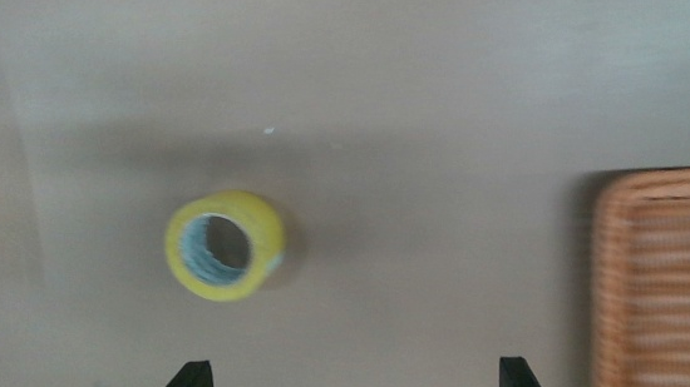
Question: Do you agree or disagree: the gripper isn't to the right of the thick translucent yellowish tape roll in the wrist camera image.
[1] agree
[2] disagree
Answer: 2

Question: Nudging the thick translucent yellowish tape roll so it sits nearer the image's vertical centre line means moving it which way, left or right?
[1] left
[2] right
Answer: 2

